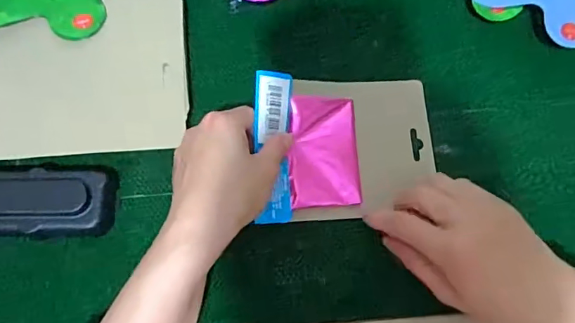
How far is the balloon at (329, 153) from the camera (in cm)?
37.2
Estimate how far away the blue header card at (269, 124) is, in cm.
35.6
